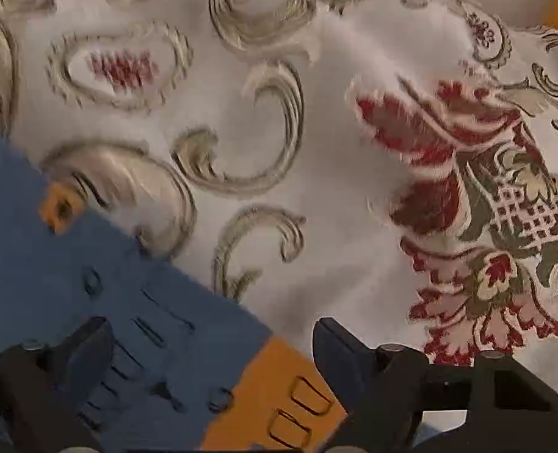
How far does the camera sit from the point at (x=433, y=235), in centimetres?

The point at (x=433, y=235) appears at a camera distance of 18.6 centimetres.

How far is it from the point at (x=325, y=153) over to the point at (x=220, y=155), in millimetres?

The segment joining the point at (x=325, y=153) and the point at (x=220, y=155) has a length of 46 millimetres.

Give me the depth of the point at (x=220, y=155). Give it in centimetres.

The z-distance from the camera to the point at (x=220, y=155) is 19.8 centimetres.

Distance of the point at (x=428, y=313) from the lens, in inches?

In this image, the depth of the point at (x=428, y=313) is roughly 7.3 inches.

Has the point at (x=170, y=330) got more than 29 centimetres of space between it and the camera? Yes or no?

No

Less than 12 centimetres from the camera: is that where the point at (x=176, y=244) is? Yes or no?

No

